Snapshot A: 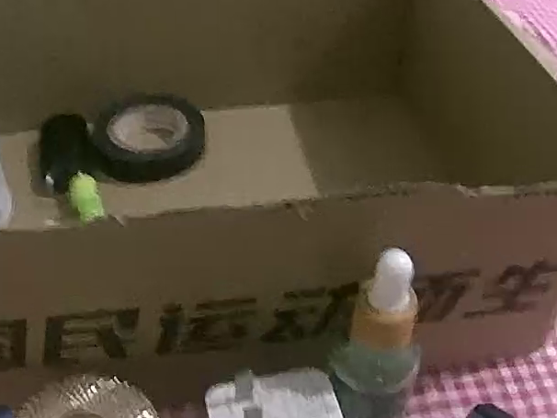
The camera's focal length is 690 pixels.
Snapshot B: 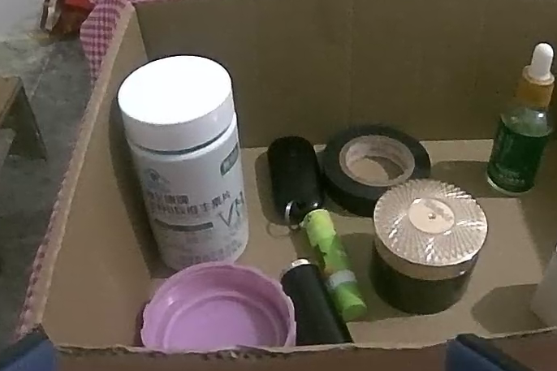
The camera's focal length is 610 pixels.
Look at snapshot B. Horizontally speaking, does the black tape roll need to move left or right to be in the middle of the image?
left
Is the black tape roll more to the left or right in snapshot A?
left
